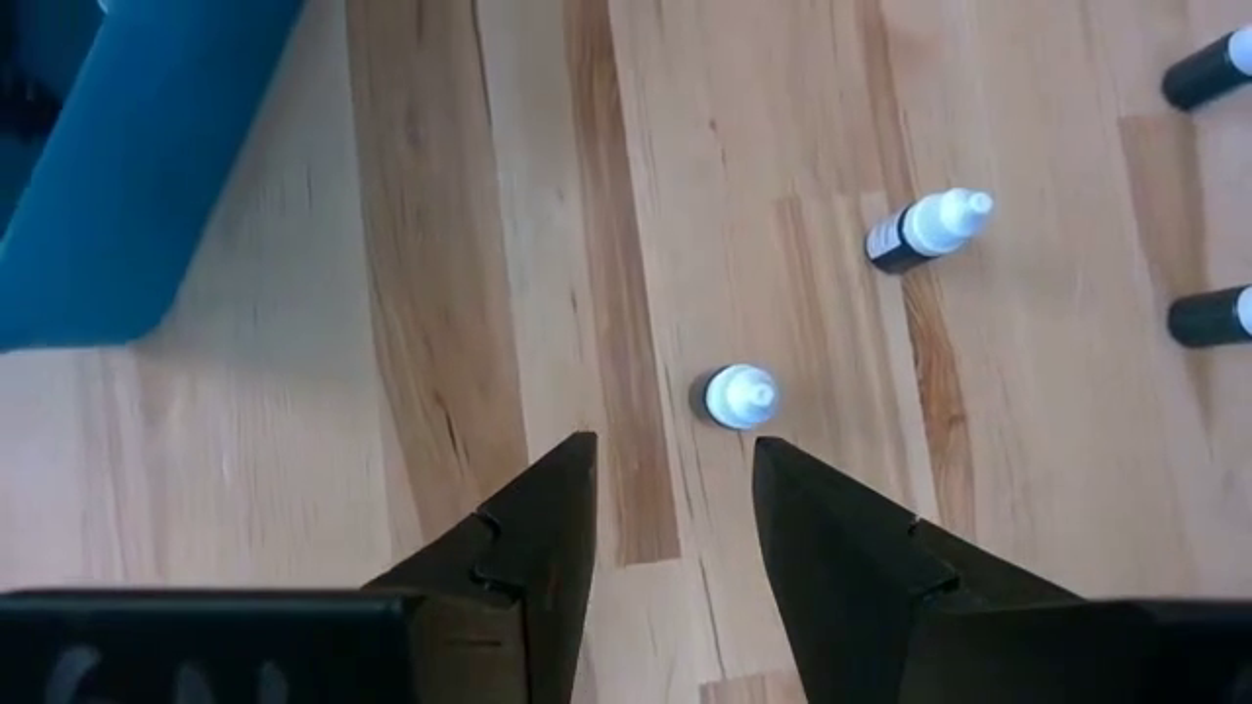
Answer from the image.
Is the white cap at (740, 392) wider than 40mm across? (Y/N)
N
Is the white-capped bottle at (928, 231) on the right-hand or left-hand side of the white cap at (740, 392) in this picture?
right
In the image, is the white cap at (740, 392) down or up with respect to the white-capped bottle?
down
